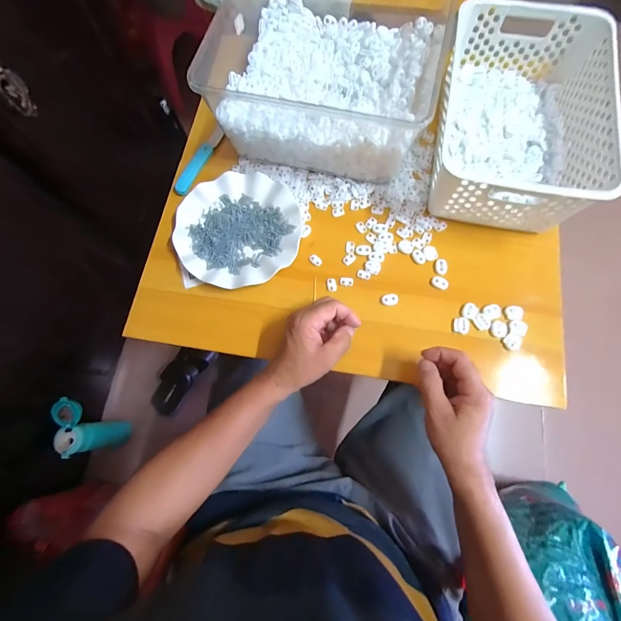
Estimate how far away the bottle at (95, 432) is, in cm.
76.4
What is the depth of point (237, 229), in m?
0.475
